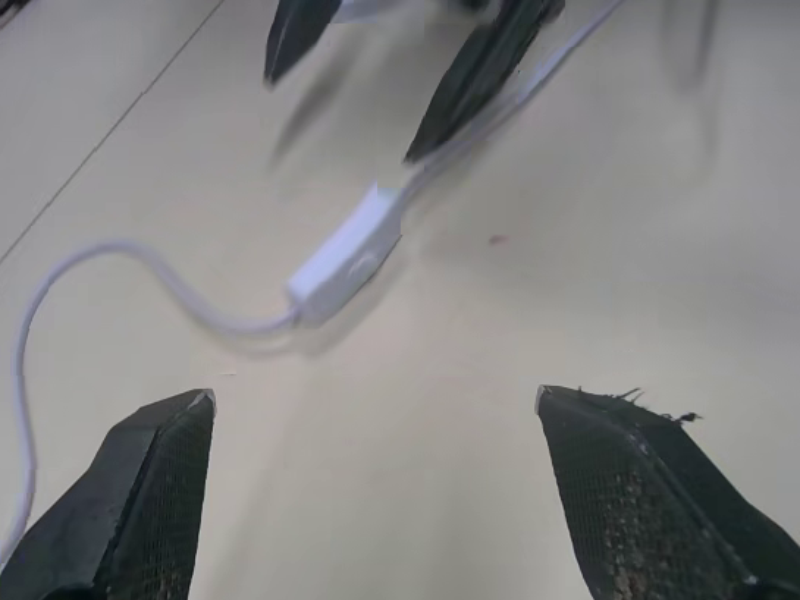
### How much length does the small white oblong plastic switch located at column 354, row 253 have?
roughly 2.4 inches

